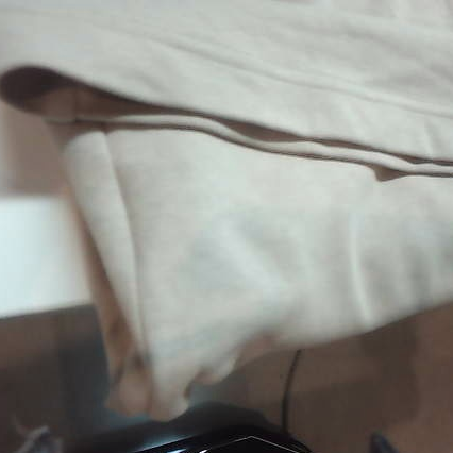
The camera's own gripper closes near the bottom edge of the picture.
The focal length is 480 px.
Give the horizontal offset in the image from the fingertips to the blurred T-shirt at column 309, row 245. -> 2.7 centimeters to the right, more or less.
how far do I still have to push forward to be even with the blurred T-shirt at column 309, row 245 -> 7.8 centimeters.
